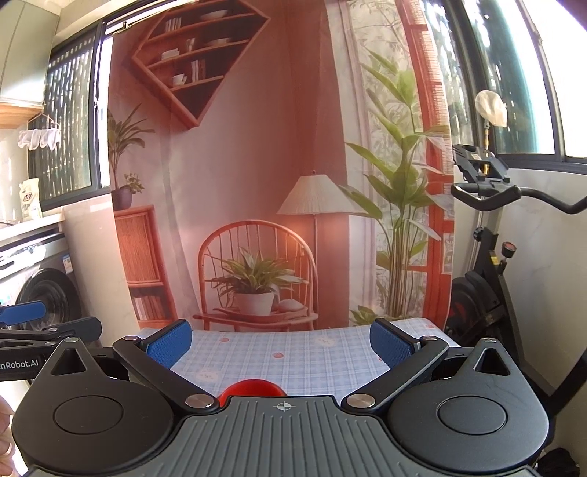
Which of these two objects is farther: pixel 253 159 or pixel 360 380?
pixel 253 159

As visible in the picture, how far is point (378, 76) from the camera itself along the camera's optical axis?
0.71m

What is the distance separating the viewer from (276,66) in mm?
728

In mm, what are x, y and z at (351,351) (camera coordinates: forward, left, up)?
(676, -183, -249)

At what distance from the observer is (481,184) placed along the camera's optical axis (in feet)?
2.25

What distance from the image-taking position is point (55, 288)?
1.18m

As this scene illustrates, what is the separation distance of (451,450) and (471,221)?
1.42 m

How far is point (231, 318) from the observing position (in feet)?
3.28

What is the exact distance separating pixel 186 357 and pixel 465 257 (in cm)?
129.4

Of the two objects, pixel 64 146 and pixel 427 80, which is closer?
pixel 427 80

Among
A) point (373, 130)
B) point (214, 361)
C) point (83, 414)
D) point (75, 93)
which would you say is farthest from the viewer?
point (75, 93)

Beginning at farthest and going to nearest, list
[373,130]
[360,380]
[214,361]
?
[373,130], [214,361], [360,380]

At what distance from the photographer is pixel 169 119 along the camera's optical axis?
0.80 m

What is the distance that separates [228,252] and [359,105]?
652 mm

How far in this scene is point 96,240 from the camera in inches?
51.97

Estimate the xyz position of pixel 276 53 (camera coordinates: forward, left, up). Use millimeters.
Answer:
(712, 15, 659)

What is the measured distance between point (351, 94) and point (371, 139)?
0.16 metres

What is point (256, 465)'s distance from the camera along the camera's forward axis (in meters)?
0.04

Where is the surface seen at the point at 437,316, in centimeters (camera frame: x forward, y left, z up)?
(90.4, -59.3, -23.0)

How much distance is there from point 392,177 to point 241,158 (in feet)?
1.60

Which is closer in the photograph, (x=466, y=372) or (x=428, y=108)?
(x=466, y=372)

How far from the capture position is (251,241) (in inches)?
35.49

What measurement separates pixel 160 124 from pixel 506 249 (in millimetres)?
1232
